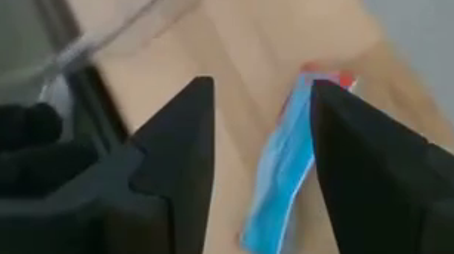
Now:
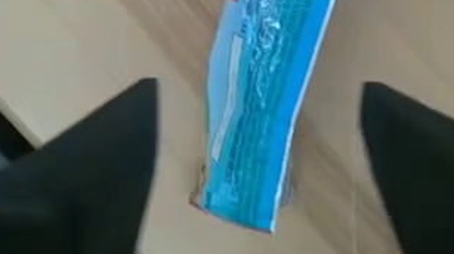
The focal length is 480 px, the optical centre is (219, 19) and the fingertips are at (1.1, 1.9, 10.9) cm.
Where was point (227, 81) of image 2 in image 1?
[264, 176]
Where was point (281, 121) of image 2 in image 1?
[286, 197]
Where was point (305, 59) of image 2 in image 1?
[304, 164]
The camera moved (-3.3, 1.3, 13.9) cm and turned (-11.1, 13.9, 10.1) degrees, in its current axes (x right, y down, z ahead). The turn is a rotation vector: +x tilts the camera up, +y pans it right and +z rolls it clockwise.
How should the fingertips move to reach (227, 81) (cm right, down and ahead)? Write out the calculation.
Match in image 1: (264, 176)
Lens distortion: small
With the camera's turn undone = (264, 176) rotated by (11.1, -13.9, -10.1) degrees = (166, 78)
Parallax in x = 166 - 227 = -61 px
Pixels from centre = 166 - 219 = -53 px
Depth = (focal length × move right - pixels from centre × move ahead) / parallax = (480 × (-3.3) - (-53) × 13.9) / (-61) = (-1584 - (-736.7)) / (-61) = -847.3 / (-61) = 13.9 cm
Right of the camera = (x - centre x) × depth / focal length = (227 - 219) × 13.9 / 480 = 0.2 cm
Down from the camera = (y - centre y) × depth / focal length = (81 - 19) × 13.9 / 480 = 1.8 cm
From the fingertips = (right, down, depth) - fingertips = (0.2, 1.8, 13.9) - (1.1, 1.9, 10.9) = (-0.9, -0.1, 3.0) cm
Is that point where the fingertips would close? no
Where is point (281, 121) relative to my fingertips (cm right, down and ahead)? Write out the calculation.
Match in image 1: (286, 197)
Lens distortion: small
With the camera's turn undone = (286, 197) rotated by (11.1, -13.9, -10.1) degrees = (189, 92)
Parallax in x = 189 - 281 = -92 px
Pixels from centre = 189 - 219 = -30 px
Depth = (focal length × move right - pixels from centre × move ahead) / parallax = (480 × (-3.3) - (-30) × 13.9) / (-92) = (-1584 - (-417)) / (-92) = -1167 / (-92) = 12.7 cm
Right of the camera = (x - centre x) × depth / focal length = (281 - 219) × 12.7 / 480 = 1.6 cm
Down from the camera = (y - centre y) × depth / focal length = (121 - 19) × 12.7 / 480 = 2.7 cm
From the fingertips = (right, down, depth) - fingertips = (1.6, 2.7, 12.7) - (1.1, 1.9, 10.9) = (0.5, 0.8, 1.8) cm
Is that point where the fingertips would close? maybe
